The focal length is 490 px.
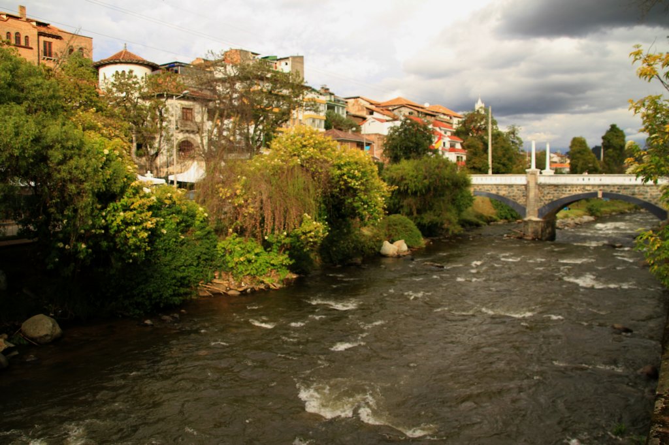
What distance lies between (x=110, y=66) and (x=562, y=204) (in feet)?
143

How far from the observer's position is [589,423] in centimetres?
1168

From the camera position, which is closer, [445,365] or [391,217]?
[445,365]

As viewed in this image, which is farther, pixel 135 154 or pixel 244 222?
pixel 135 154

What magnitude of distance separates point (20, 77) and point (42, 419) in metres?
12.2

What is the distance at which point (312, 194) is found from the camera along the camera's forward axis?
82.0 feet

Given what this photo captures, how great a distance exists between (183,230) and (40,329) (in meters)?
7.59

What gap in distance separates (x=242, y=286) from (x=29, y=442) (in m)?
13.3

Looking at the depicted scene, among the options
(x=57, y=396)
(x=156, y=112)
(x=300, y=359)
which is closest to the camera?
(x=57, y=396)

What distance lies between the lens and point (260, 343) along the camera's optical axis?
16.9 meters

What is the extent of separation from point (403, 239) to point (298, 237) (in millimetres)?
14567

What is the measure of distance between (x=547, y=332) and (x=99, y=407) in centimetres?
1518

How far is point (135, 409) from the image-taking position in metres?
12.3

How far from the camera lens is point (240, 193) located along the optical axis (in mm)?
23250

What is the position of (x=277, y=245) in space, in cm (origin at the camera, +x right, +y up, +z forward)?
(-291, -115, 2473)

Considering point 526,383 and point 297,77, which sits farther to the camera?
point 297,77

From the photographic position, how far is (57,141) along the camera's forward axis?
16328 millimetres

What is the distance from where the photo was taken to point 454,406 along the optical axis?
12531 mm

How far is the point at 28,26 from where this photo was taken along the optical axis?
181 feet

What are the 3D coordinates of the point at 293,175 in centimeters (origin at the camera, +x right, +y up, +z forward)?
(-210, 236, 2456)

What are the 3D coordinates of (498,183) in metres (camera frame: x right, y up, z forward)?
(16.07, 3.80, 47.47)

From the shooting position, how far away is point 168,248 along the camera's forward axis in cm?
2144

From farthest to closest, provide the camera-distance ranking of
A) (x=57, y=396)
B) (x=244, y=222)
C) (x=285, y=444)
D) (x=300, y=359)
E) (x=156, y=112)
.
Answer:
(x=156, y=112), (x=244, y=222), (x=300, y=359), (x=57, y=396), (x=285, y=444)
